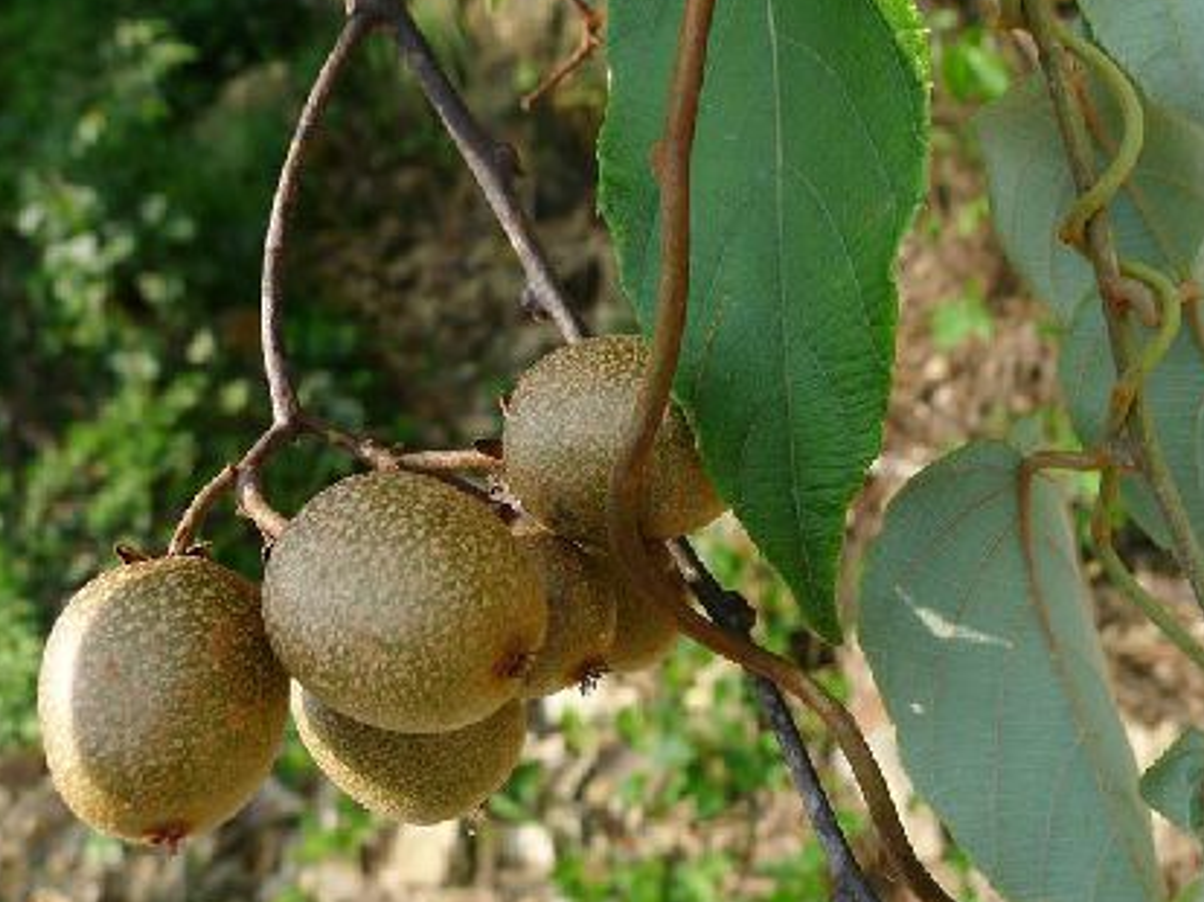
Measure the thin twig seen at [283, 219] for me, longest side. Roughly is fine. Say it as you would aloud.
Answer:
Two inches.
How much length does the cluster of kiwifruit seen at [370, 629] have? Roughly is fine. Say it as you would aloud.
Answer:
Three inches.
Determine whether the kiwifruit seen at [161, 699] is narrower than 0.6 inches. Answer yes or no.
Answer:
No.
